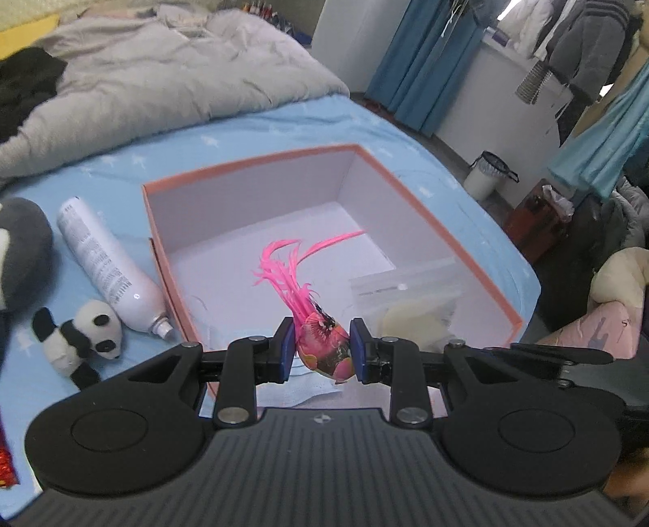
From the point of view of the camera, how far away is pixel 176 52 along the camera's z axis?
1.893 ft

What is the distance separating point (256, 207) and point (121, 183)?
23.2cm

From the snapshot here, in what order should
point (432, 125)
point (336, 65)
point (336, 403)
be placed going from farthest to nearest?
1. point (432, 125)
2. point (336, 65)
3. point (336, 403)

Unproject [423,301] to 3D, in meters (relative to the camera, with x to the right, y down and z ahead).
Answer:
(0.067, 0.032, 0.196)

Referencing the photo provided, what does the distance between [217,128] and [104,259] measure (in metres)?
0.363

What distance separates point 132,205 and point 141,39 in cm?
62.0

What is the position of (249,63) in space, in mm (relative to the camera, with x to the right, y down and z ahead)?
(-204, -524, 699)

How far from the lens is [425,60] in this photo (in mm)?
1727

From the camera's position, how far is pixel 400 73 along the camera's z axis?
1.940m

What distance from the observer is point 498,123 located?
5.571ft

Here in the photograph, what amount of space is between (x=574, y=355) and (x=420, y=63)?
2.227m

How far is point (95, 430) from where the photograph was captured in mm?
43

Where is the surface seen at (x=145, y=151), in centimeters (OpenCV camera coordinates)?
(-31.3, -17.9, 44.4)

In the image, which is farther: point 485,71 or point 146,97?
point 485,71

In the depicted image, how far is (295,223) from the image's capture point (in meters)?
0.449

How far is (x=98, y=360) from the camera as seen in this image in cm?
24.7

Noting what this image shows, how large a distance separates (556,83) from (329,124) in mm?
1677

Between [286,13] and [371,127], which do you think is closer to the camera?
[371,127]

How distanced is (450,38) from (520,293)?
185.5 cm

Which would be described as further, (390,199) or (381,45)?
(381,45)

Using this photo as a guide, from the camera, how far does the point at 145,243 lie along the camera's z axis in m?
0.352

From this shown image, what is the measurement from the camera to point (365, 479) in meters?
0.042

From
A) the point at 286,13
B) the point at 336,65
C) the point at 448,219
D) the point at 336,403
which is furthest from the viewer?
the point at 336,65
